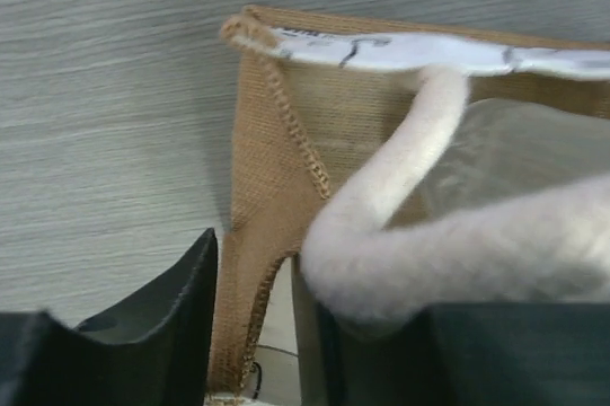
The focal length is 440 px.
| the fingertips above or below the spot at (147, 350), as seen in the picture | above |
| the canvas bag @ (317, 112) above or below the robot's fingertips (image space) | above |
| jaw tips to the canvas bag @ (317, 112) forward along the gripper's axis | 0.11 m |
